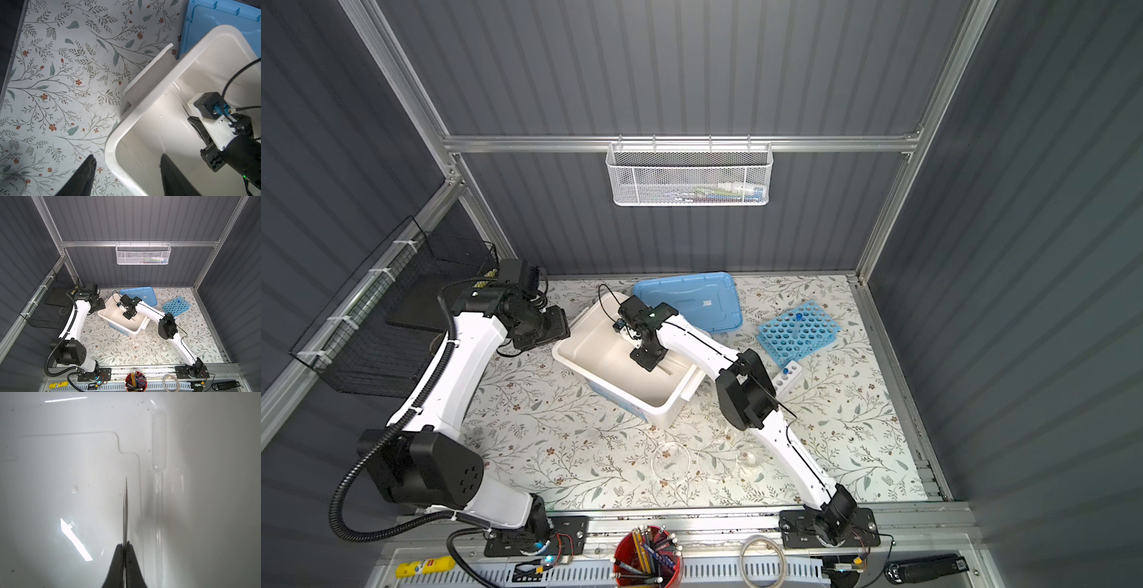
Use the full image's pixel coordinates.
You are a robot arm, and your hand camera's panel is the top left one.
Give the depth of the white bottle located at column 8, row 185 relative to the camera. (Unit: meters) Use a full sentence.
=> From the lens, the white bottle located at column 8, row 185 is about 0.238 metres away.
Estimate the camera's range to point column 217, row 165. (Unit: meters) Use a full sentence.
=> By my estimate, point column 217, row 165 is 0.213 metres from the camera.
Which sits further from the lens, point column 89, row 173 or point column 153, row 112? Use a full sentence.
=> Measured from the camera, the farther of point column 153, row 112 and point column 89, row 173 is point column 153, row 112.
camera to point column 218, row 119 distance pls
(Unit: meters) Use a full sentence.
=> In camera coordinates, point column 218, row 119 has a depth of 0.176 metres.
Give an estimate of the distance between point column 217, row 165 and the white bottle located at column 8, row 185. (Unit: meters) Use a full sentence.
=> Point column 217, row 165 and the white bottle located at column 8, row 185 are 0.445 metres apart.
